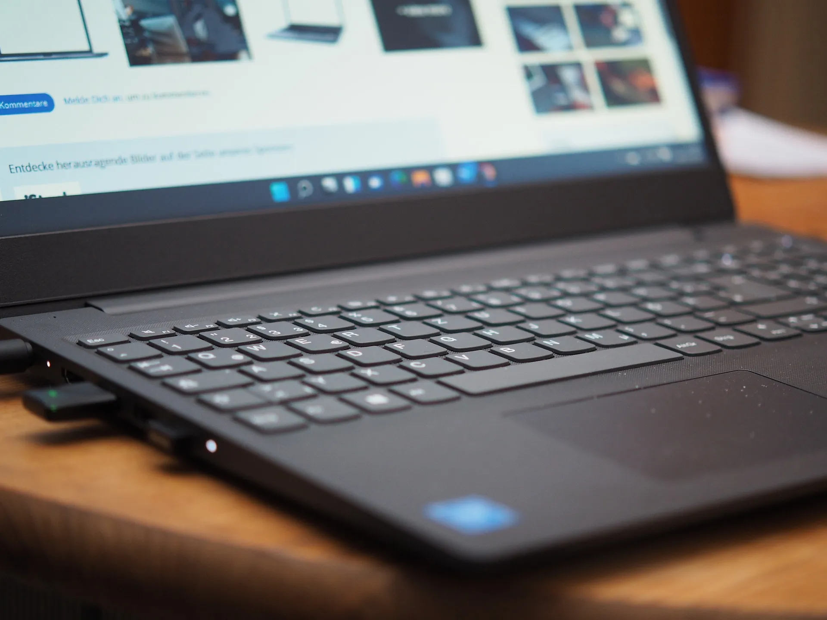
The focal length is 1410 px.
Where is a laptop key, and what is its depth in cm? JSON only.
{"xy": [129, 352], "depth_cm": 44.4}
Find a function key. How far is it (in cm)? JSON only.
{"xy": [102, 341], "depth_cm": 45.6}
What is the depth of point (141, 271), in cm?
52.7
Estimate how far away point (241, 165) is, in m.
0.56
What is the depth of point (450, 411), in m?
0.41
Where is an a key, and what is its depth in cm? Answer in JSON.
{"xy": [560, 370], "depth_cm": 44.9}
